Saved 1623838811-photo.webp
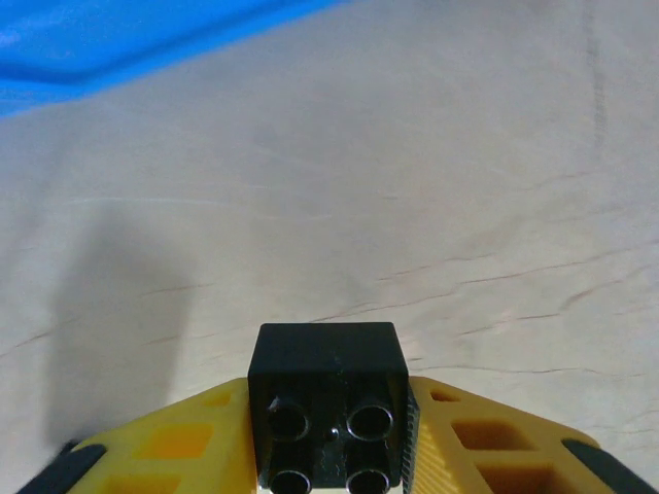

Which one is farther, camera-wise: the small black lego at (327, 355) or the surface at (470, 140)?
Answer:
the surface at (470, 140)
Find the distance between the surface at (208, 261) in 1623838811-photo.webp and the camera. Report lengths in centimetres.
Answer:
12.6 cm
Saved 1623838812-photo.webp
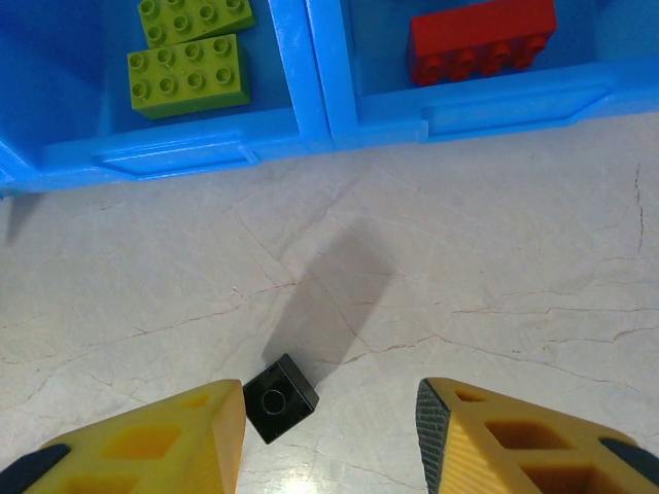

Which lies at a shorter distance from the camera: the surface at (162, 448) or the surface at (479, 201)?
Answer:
the surface at (162, 448)
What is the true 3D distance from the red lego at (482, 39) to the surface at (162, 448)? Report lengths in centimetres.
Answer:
20.2 cm
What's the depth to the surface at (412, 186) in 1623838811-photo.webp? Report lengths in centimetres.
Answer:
11.7 cm
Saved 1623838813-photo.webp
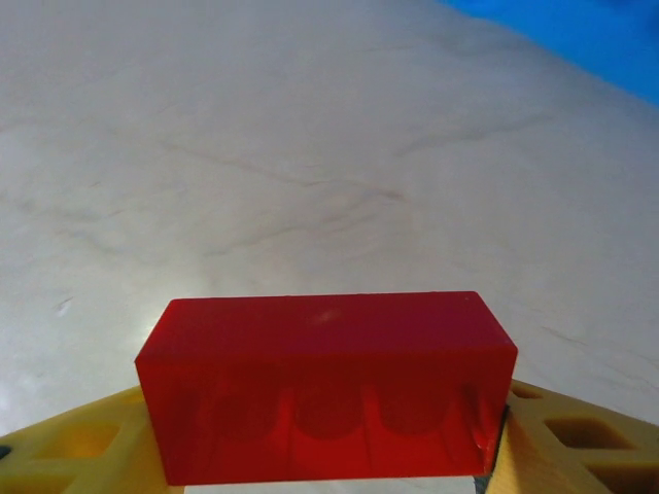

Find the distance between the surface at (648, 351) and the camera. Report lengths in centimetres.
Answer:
17.9 cm
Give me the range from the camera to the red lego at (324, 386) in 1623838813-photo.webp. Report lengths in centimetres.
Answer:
7.1 cm
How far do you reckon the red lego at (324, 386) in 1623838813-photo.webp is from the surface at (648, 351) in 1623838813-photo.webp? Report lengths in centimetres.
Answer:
18.2 cm
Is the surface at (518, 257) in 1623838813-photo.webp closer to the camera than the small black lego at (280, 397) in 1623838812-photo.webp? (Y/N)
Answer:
Y
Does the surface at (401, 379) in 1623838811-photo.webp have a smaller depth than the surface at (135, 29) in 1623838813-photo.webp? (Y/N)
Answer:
Y
